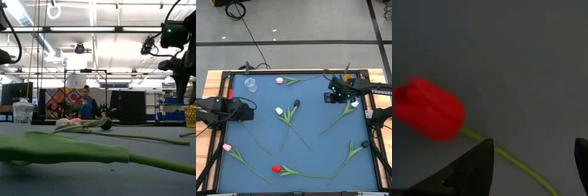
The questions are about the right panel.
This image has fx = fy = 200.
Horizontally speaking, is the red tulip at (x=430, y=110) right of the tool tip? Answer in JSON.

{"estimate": false}

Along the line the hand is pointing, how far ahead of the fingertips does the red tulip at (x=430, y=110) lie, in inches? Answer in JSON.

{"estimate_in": 0.6}

